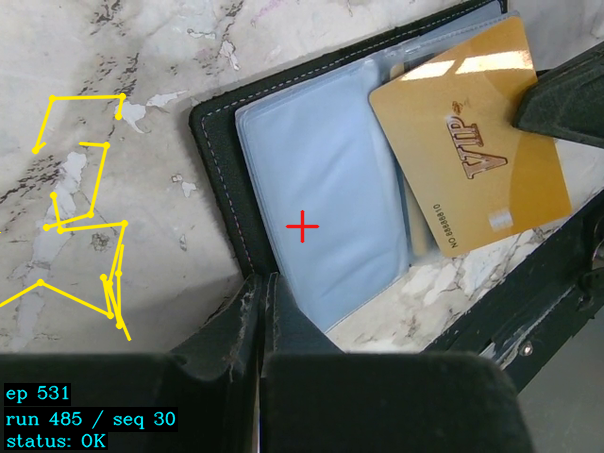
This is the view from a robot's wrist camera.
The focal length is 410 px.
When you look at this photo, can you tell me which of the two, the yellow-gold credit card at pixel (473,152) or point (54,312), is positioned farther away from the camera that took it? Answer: The yellow-gold credit card at pixel (473,152)
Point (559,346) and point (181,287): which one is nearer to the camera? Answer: Point (181,287)
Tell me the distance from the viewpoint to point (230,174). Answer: 12.9 cm
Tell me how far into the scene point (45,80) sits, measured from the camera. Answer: 10.0 cm
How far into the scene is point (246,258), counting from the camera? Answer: 14.3 cm
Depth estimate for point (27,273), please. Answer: 10.9 cm
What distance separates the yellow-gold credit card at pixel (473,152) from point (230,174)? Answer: 9.5 cm
